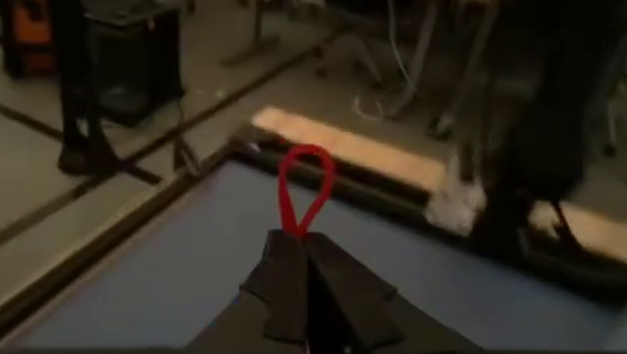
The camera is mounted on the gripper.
Question: Work out how far the spot at (x=540, y=134) is from the camera's viewpoint. I need it in cm. Number only.
Answer: 49.7

Question: Is the spot at (x=175, y=343) farther from the camera than the spot at (x=448, y=53)? (Y/N)
Answer: N

Question: Looking at this photo, would you say the spot at (x=380, y=45) is nearer to the camera than the spot at (x=143, y=201)? (Y/N)
Answer: N

Question: Of the spot at (x=259, y=106) and the spot at (x=225, y=218), which lies nearer to the camera?
Answer: spot at (x=225, y=218)

Question: Estimate the true distance between the spot at (x=175, y=343) and the spot at (x=448, y=53). I need it in cm. Number only.
Answer: 309.5

Question: Calculate the distance from the spot at (x=143, y=201) to the spot at (x=225, y=218). I need it in cm. Number only.
Answer: 10.2

